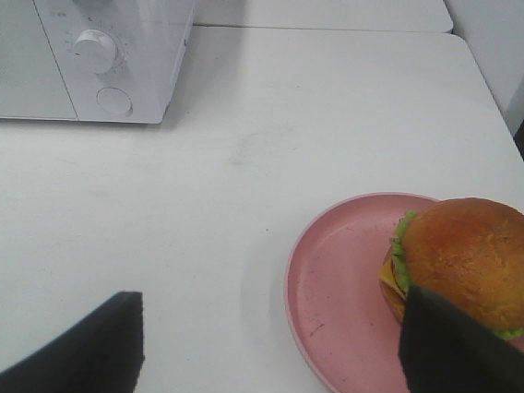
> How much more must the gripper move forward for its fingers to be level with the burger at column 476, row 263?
0.17m.
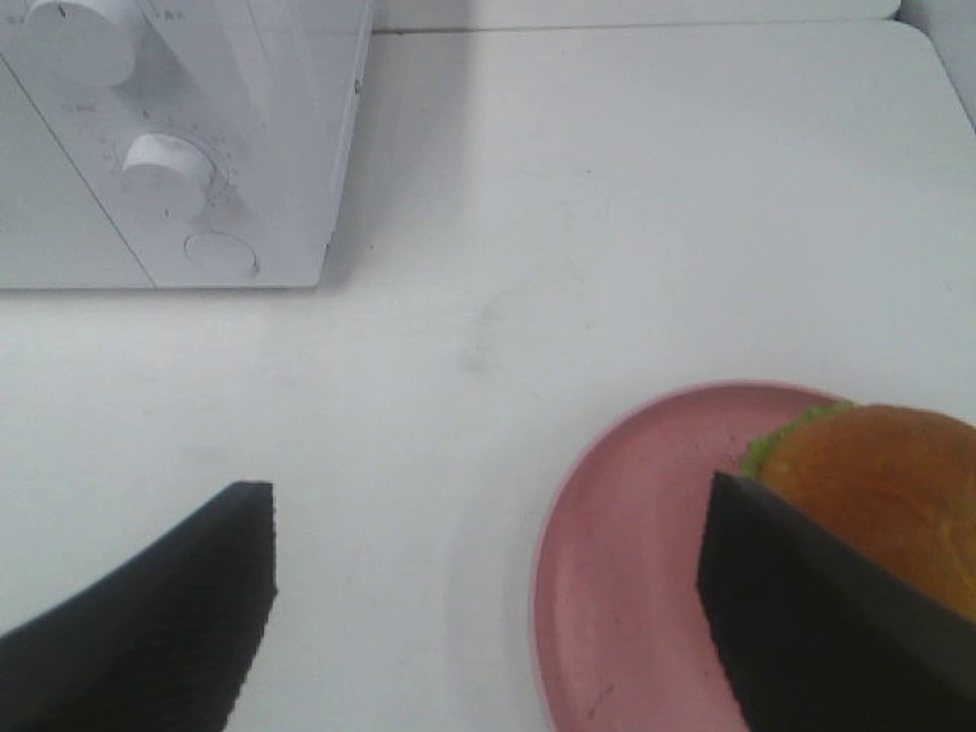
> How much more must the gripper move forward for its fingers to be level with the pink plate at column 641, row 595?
0.17m.
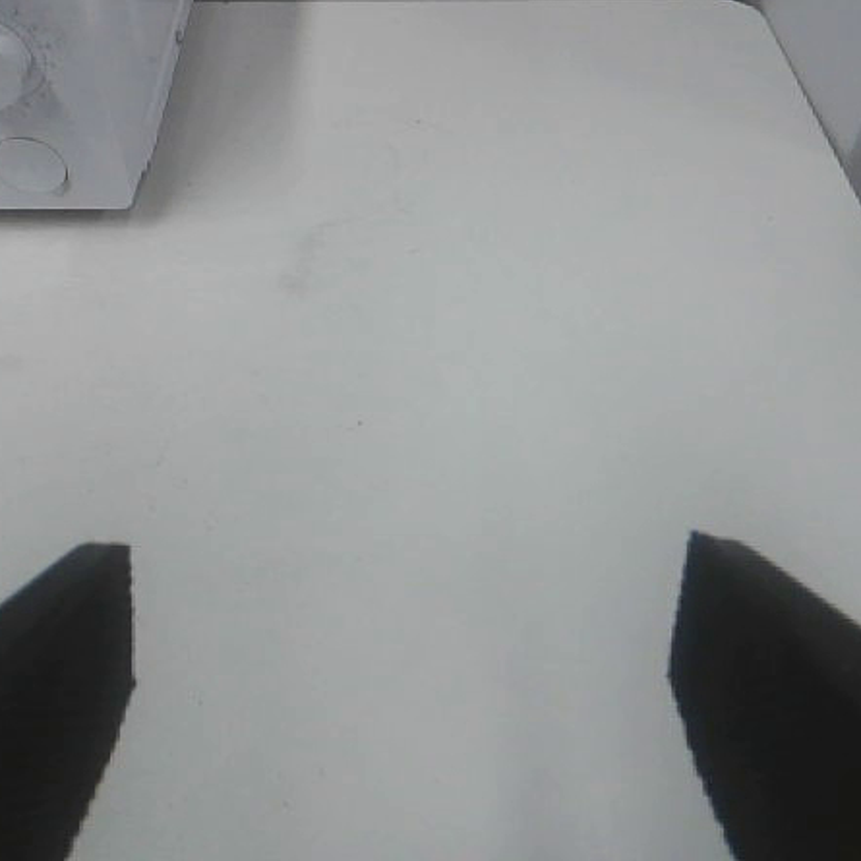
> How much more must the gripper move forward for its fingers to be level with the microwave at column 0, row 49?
0.35m.
